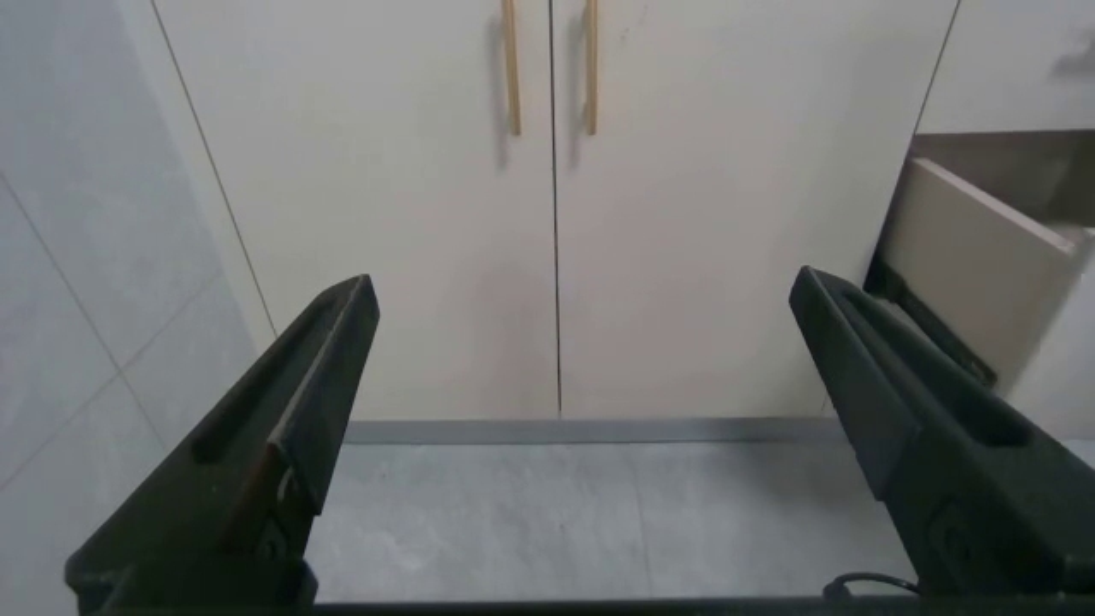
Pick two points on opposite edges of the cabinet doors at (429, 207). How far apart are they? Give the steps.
Actual size: about 39.3 cm
Opposite edges: (231, 212), (552, 205)
Size in pixels = sqrt((552 - 231)^2 + (212 - 205)^2) = 321 px
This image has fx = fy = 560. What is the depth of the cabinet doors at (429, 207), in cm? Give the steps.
Distance = focal length * actual size / size in pixels = 560 * 39.3 / 321 = 68.6 cm
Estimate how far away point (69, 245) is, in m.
0.49
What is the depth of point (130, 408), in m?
0.55
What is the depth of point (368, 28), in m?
0.56
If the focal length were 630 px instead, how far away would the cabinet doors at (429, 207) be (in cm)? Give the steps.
Distance = focal length * actual size / size in pixels = 630 * 39.3 / 321 = 77.1 cm
